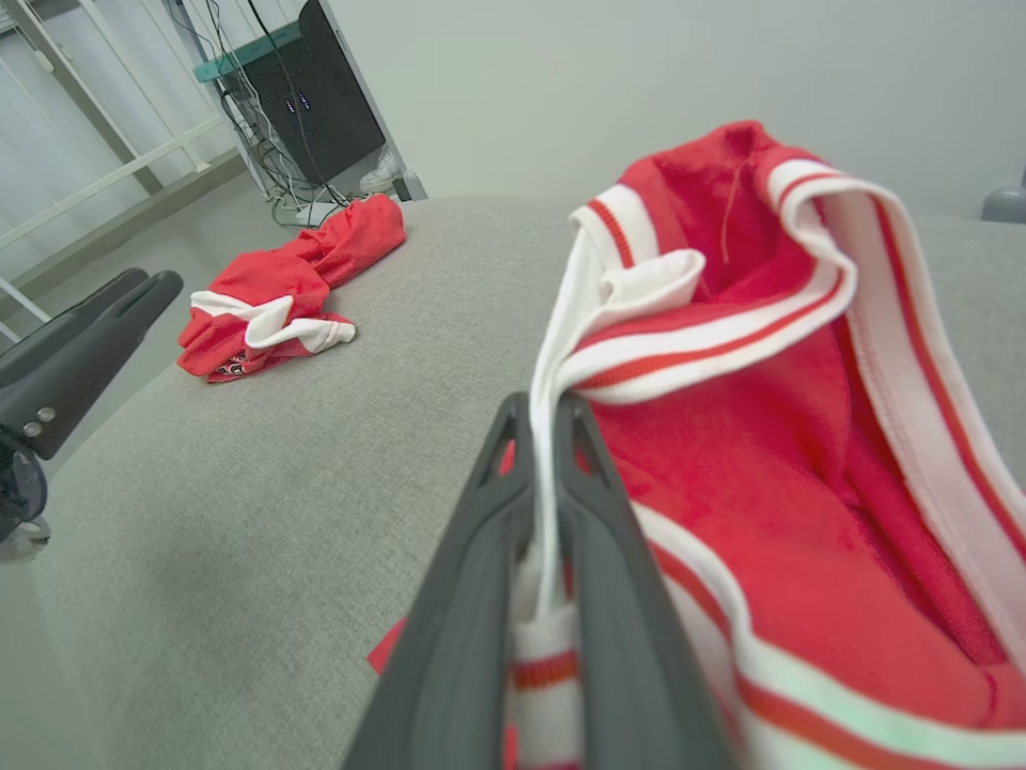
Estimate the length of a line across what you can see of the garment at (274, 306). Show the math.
Physical span ~ 17.3 cm
Edge pixels: (183, 348), (378, 260)
Apparent span = sqrt((378 - 183)**2 + (348 - 260)**2) = 214 px
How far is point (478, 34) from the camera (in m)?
0.751
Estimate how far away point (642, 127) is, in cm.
69.5
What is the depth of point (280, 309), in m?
0.382
